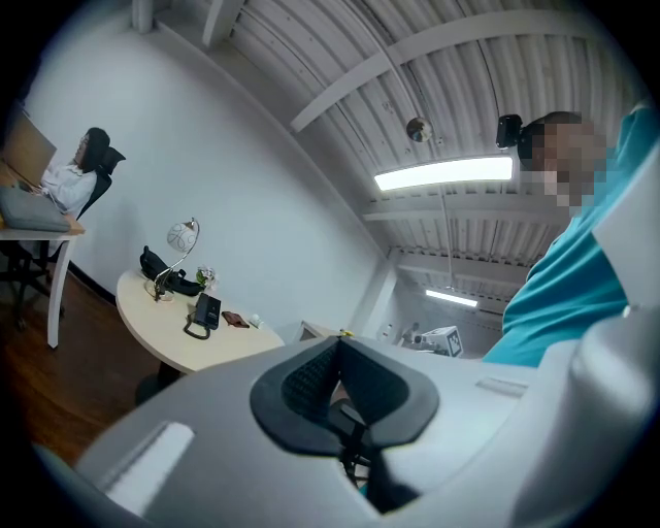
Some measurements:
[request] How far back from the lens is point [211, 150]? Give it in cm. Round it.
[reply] roughly 108 cm
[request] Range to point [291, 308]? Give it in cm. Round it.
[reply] roughly 201 cm
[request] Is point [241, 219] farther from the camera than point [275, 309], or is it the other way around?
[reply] point [275, 309]
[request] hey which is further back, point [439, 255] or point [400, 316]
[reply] point [400, 316]
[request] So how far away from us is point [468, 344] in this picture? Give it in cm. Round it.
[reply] roughly 324 cm
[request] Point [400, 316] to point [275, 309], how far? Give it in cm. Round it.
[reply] roughly 365 cm
